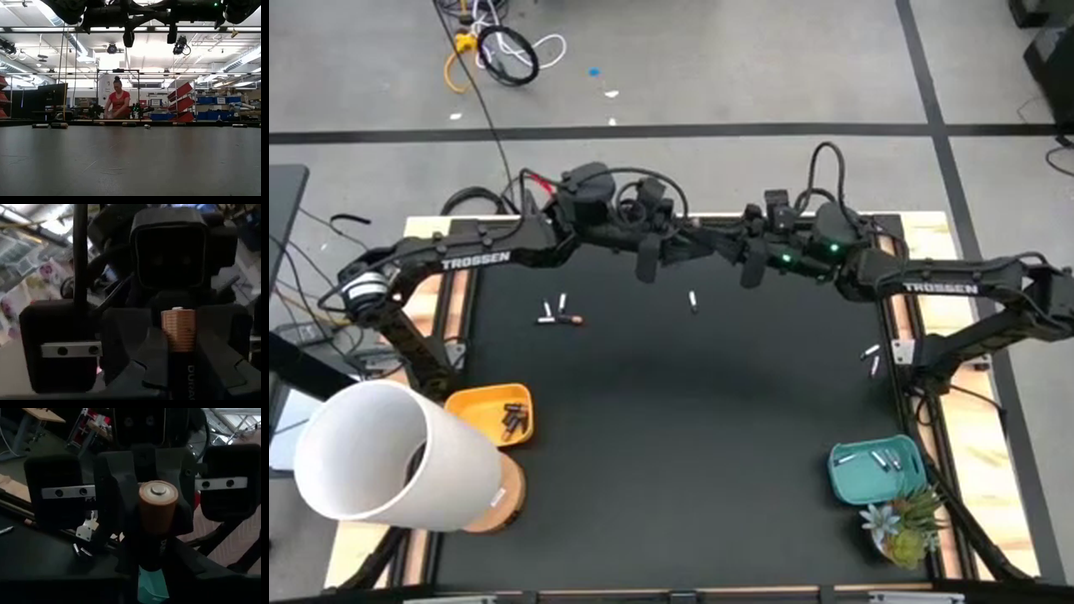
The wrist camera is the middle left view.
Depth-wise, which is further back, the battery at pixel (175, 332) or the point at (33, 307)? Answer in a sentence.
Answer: Of the two, the battery at pixel (175, 332) and the point at (33, 307), the farther is the point at (33, 307).
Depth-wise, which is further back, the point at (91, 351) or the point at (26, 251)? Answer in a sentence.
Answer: Of the two, the point at (91, 351) and the point at (26, 251), the farther is the point at (26, 251).
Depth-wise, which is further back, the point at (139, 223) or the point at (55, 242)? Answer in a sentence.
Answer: Of the two, the point at (139, 223) and the point at (55, 242), the farther is the point at (55, 242).
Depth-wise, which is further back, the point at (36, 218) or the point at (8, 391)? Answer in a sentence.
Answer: Of the two, the point at (36, 218) and the point at (8, 391), the farther is the point at (36, 218).
